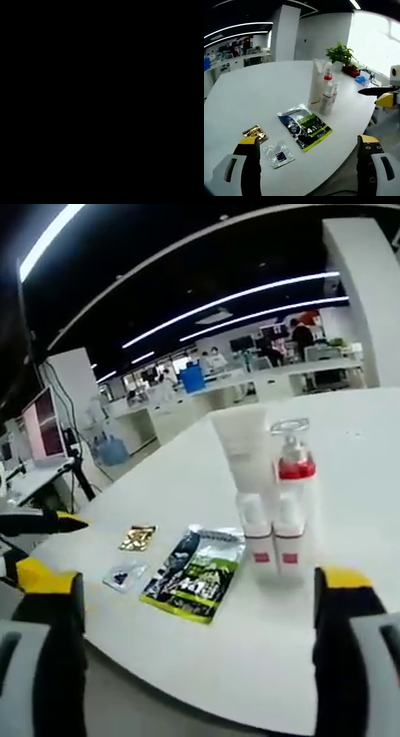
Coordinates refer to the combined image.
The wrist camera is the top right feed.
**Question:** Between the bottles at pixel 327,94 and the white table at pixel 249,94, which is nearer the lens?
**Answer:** Looks like the bottles.

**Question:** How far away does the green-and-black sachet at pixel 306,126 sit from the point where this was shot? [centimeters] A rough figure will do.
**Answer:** About 25 cm from the camera.

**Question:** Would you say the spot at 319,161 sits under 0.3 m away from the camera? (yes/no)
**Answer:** Yes.

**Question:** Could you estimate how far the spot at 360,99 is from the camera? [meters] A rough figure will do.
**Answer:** Estimated at 0.45 m.

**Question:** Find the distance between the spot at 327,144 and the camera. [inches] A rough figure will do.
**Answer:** It's about 8 in away.

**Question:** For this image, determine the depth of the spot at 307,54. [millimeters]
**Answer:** Roughly 2970 mm.

